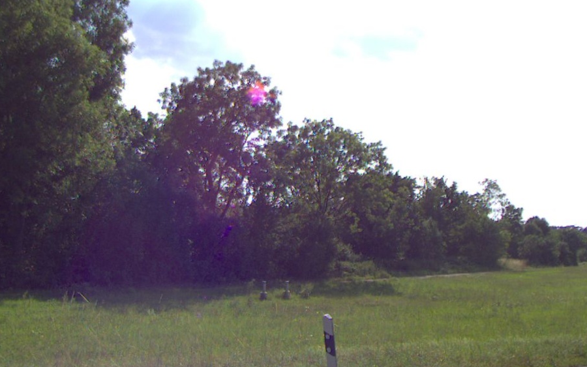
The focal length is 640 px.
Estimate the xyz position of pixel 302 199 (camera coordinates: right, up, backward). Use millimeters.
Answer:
(699, -1472, -60516)

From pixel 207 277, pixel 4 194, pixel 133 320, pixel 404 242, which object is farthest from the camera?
pixel 404 242

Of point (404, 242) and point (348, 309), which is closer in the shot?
point (348, 309)

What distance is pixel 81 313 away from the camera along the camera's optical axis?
2045cm

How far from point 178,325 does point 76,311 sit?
5014mm

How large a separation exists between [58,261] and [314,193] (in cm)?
2792

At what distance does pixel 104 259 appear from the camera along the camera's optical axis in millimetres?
35298

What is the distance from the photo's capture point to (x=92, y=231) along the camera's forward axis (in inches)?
1374

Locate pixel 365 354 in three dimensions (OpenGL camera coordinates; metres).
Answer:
(1.15, -2.64, -10.30)

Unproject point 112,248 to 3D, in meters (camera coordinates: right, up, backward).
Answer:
(-10.22, -3.47, -35.30)

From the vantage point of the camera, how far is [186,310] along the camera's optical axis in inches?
909

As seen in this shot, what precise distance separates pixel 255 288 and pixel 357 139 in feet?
81.8

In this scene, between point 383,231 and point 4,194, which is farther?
point 383,231

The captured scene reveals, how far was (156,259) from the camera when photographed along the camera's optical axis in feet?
126

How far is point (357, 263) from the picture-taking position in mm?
61509

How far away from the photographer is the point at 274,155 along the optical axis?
1998 inches

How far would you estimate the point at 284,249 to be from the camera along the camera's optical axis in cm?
5074

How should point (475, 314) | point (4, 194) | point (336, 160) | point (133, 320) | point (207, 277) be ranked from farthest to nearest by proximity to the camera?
point (336, 160), point (207, 277), point (4, 194), point (475, 314), point (133, 320)

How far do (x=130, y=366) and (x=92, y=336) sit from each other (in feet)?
22.7

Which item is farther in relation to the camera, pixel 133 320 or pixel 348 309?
pixel 348 309

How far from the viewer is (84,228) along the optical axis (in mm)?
34416

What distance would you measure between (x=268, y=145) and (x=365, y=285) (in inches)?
560

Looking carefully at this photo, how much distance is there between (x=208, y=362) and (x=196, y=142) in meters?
33.8
